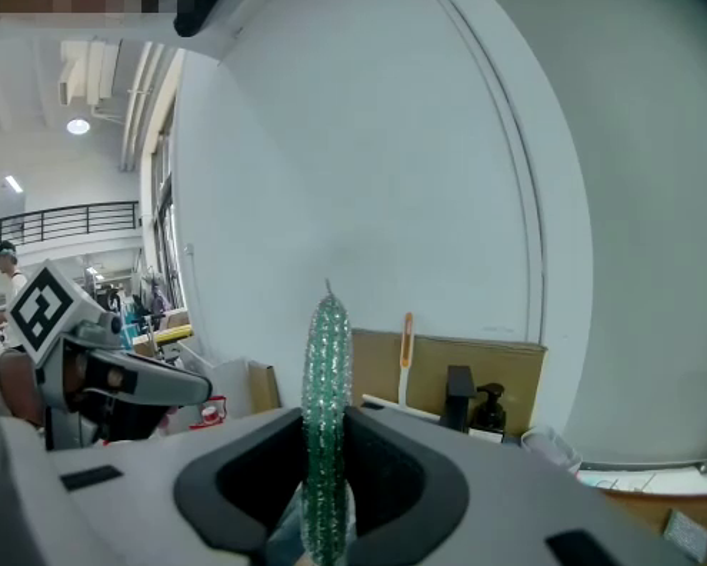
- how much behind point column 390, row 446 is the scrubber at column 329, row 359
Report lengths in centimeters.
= 3.3
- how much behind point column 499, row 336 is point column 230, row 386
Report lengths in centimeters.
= 53.4
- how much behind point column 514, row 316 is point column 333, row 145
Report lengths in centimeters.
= 20.2
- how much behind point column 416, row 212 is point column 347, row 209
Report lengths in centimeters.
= 10.2
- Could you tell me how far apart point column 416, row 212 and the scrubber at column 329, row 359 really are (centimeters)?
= 47.5
